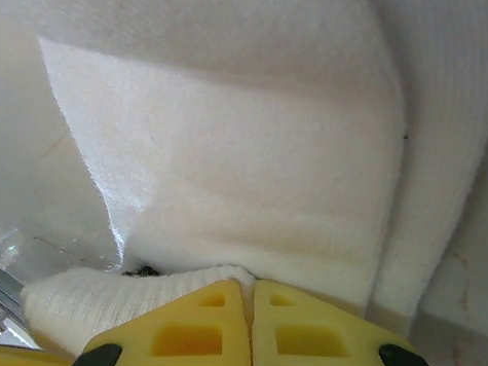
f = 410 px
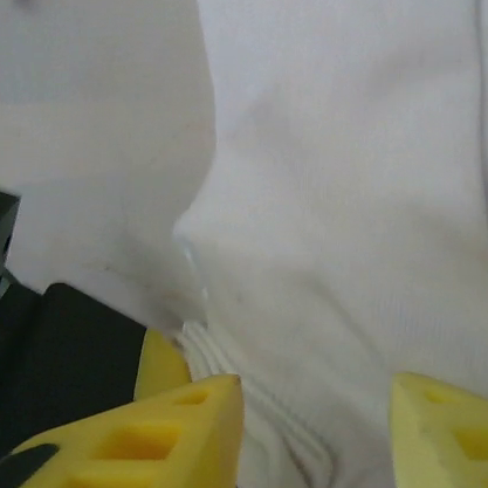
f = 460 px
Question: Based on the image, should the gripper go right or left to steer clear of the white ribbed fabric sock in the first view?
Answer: right

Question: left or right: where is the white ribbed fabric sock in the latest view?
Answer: right

